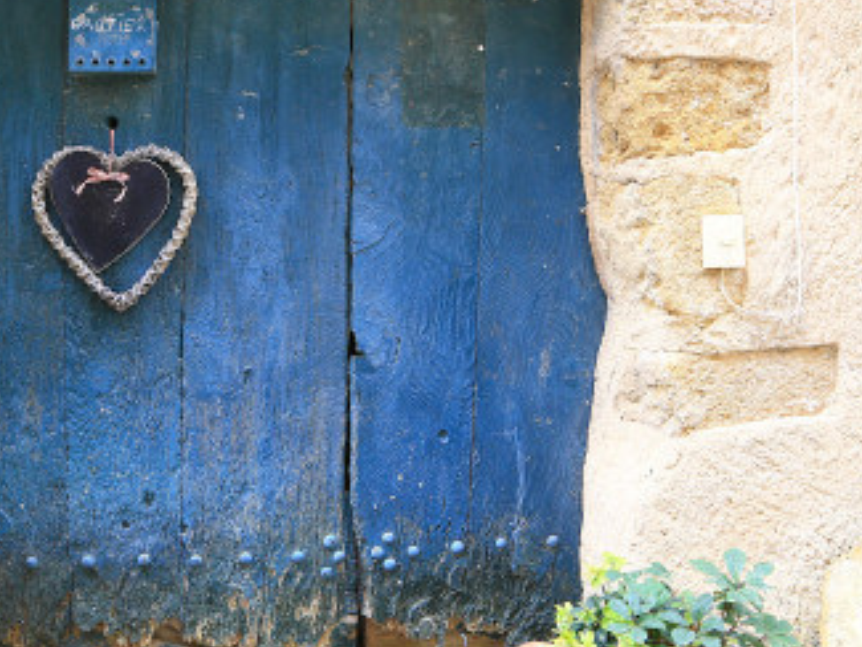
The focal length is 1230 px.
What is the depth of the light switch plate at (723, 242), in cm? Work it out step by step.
Endpoints: (723, 214), (723, 269)
Physical size ≈ 10.3 cm
Size in the image = 269 − 214 = 55 px
Distance = focal length × physical size / size in the image = 1230 × 10.3 / 55 = 230.3 cm
